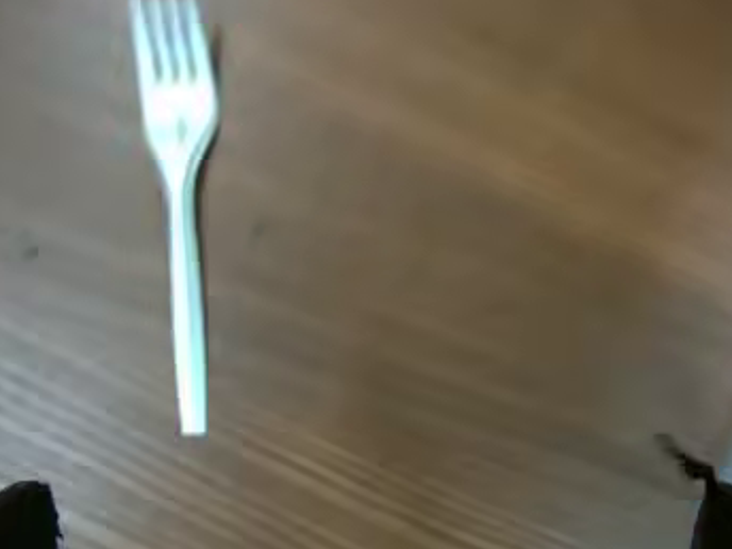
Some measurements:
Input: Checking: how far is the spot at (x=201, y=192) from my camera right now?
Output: 27.3 centimeters
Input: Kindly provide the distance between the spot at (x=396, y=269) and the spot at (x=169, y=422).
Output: 11.3 centimeters
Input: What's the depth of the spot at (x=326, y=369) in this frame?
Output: 28.4 centimeters
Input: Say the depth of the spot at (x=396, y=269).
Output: 27.8 centimeters
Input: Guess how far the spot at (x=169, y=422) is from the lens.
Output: 28.7 centimeters
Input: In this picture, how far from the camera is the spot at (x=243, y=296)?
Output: 27.9 centimeters
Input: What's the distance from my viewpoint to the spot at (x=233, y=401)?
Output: 28.6 centimeters
